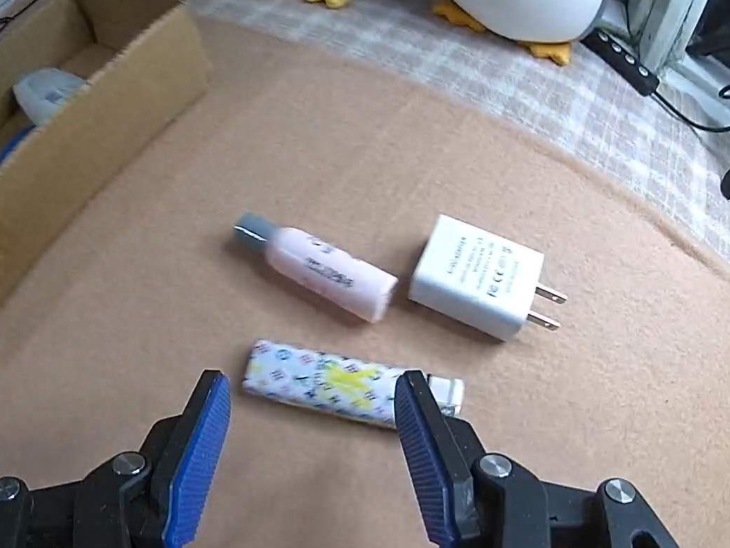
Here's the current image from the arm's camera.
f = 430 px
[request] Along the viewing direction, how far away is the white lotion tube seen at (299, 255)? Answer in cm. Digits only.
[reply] 17.4
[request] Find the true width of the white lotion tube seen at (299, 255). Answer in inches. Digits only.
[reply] 0.8
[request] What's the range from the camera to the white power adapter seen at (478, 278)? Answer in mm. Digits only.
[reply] 156
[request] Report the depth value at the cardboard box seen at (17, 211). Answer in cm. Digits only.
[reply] 17.8
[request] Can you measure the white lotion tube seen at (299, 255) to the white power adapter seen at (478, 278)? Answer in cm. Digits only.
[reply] 7.1
